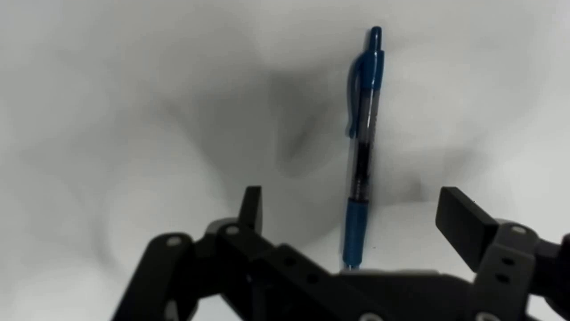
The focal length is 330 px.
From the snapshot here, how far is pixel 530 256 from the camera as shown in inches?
3.72

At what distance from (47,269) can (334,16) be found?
8.87 inches

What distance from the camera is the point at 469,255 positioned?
0.434ft

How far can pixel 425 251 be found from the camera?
0.631 ft

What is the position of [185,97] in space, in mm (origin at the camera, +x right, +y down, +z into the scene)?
(-54, -34, 174)

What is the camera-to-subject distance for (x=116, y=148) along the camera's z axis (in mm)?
182

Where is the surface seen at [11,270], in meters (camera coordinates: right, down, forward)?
(-0.172, 0.068, 0.205)

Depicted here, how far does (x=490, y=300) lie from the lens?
0.074 meters

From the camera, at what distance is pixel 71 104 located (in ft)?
0.580

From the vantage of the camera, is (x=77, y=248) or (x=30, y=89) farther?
(x=77, y=248)

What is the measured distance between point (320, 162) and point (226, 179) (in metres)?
0.054

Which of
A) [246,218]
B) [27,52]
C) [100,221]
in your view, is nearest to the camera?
[246,218]

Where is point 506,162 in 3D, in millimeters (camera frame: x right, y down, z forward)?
(118, 1, 177)

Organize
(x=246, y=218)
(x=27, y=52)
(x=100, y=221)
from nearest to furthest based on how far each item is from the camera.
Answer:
(x=246, y=218)
(x=27, y=52)
(x=100, y=221)

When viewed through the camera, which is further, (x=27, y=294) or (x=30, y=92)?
(x=27, y=294)

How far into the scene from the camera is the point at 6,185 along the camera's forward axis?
190mm

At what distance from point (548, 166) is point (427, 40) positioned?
3.81 inches

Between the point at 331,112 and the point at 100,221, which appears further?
the point at 100,221

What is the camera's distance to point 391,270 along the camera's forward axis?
19.6 cm

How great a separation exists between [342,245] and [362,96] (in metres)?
0.087

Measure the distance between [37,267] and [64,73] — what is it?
12.2cm

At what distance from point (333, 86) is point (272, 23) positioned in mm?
44

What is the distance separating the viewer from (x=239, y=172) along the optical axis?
7.23 inches
